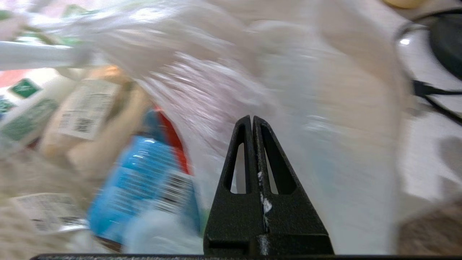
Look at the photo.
Q1. How wide is the barcode at 175,189 from the gripper's point of view in cm?
A1. I'd put it at 1.8 cm.

Q2. What's the minimum gripper opening that fits around the label at 85,114 in cm?
A2. 3.8 cm

Q3. Figure out the length of the label at 85,114. [cm]
A3. Approximately 6.2 cm.

